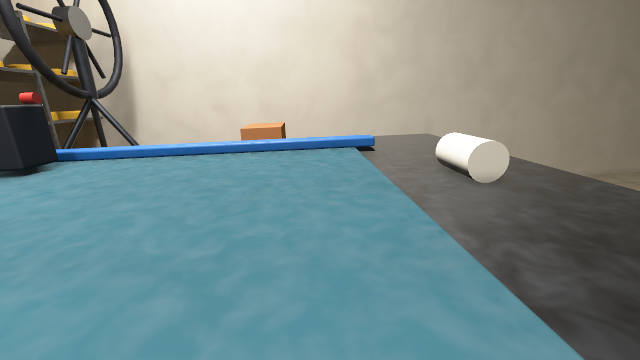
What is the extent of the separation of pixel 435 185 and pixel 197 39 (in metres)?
3.172

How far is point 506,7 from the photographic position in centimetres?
315.4

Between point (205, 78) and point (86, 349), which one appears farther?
point (205, 78)

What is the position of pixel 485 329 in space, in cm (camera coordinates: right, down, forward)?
(14.9, 13.5, 25.9)

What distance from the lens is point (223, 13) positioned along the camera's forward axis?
3.015 meters

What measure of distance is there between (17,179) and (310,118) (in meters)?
2.687

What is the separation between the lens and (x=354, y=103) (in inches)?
131.45

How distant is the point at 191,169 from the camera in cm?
94.6

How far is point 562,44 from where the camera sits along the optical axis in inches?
129.65

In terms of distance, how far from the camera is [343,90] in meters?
3.293

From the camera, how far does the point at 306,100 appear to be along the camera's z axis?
3299 mm

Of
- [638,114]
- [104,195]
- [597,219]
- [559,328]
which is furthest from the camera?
[638,114]

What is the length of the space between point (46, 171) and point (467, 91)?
372.5cm

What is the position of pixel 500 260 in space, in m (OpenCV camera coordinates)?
(0.275, 0.123, 0.438)

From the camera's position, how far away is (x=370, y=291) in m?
0.317

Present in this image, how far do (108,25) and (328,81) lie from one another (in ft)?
7.749

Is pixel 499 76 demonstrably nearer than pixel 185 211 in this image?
No

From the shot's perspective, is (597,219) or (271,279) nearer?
(271,279)

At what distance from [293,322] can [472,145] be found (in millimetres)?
736

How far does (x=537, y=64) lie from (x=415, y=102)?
4.824 feet

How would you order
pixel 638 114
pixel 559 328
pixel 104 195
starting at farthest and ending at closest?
pixel 638 114
pixel 104 195
pixel 559 328

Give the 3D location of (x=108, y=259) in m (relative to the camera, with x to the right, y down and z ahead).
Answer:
(-0.299, 0.113, 0.407)

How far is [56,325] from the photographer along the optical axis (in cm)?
28.6
